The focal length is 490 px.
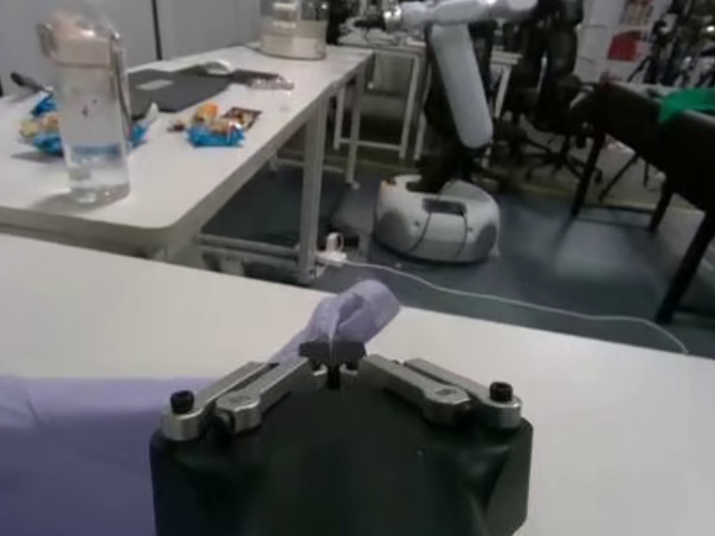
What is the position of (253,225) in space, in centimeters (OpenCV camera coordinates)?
(-50.6, -20.5, 234.2)

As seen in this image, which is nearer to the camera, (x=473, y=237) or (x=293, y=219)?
(x=473, y=237)

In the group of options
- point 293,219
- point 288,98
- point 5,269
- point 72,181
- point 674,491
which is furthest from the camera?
point 293,219

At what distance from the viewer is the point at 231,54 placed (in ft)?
6.037

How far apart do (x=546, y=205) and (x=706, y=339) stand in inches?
52.19

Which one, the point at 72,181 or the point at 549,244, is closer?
the point at 72,181

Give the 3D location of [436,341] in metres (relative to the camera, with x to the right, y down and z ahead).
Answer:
(0.067, 0.062, 0.414)

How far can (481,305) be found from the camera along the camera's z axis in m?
1.946

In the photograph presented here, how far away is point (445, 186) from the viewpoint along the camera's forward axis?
2.263 metres

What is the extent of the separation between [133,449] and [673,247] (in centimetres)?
300.7

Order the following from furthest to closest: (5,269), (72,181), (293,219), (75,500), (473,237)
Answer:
(293,219) → (473,237) → (72,181) → (5,269) → (75,500)

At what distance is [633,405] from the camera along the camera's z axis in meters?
0.373

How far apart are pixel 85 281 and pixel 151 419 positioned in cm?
20.3

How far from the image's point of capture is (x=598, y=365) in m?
0.409

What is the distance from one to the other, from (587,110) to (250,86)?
2174 mm

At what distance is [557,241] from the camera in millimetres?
2581

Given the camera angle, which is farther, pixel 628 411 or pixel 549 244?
pixel 549 244

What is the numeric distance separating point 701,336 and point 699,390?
72.60 inches

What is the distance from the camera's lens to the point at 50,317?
0.384 m

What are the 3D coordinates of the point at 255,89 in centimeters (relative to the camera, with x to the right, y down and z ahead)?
(-27.6, -47.9, 129.8)

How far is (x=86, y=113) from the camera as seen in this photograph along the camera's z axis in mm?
529

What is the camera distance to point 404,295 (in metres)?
1.946

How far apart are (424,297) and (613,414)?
1.595 m
